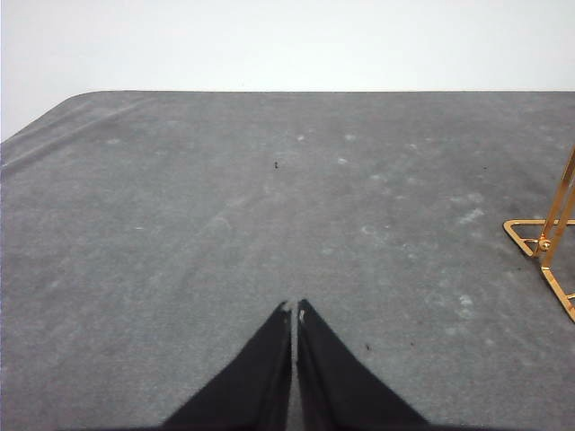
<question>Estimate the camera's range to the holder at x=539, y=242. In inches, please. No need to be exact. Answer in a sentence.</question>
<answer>The camera sees the holder at x=539, y=242 at a depth of 12 inches.</answer>
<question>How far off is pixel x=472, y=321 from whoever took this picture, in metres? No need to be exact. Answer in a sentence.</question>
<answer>Relative to the camera, pixel x=472, y=321 sits at a depth of 0.27 metres.</answer>
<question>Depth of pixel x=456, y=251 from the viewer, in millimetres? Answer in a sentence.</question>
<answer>The z-distance from the camera to pixel x=456, y=251 is 337 millimetres.</answer>
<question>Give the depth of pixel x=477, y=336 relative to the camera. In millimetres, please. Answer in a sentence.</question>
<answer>The depth of pixel x=477, y=336 is 264 millimetres.</answer>
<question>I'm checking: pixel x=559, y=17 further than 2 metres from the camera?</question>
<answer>No.</answer>
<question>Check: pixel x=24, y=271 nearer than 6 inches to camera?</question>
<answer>No.</answer>
